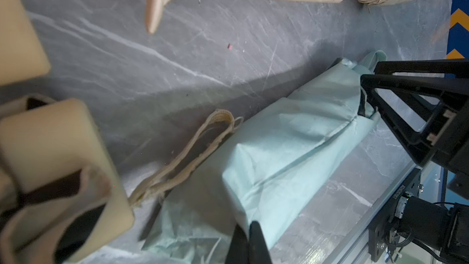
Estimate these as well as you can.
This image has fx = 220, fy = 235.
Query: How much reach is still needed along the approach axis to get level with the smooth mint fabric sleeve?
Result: 2.7 centimetres
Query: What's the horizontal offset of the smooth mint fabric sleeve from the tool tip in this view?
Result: 0.9 centimetres to the right
